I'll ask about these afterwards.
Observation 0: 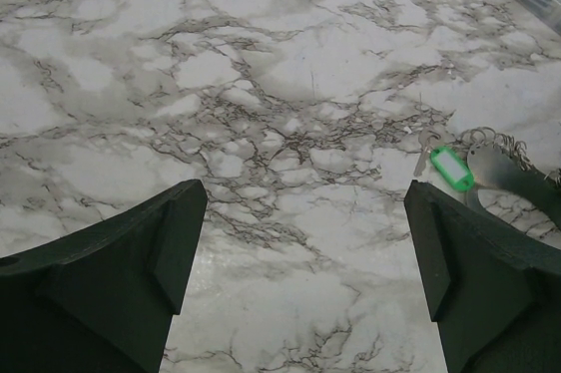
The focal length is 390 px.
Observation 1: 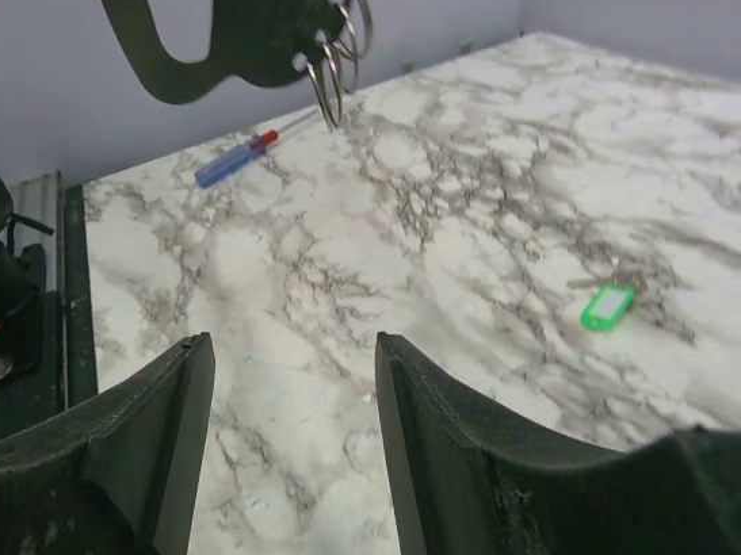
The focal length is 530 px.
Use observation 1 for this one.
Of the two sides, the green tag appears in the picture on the right.
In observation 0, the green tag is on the right.
